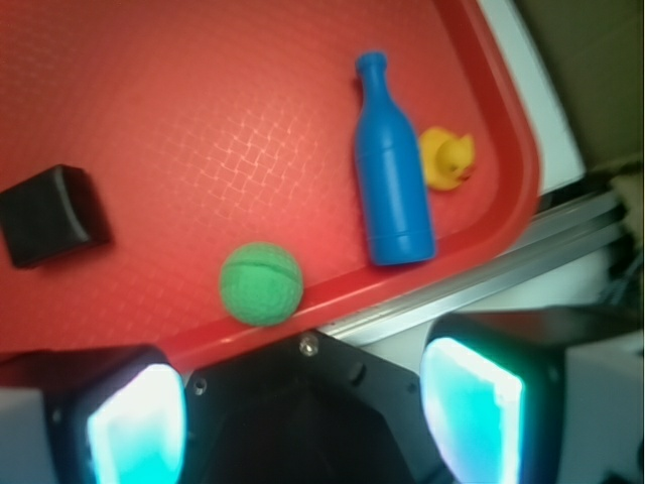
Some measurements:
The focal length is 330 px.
| the blue bottle aperture needed | 3.2 centimeters |
| the green ball - width | 3.9 centimeters |
| length of the blue bottle | 10.8 centimeters |
| the small black squarish block distance to camera | 16.1 centimeters |
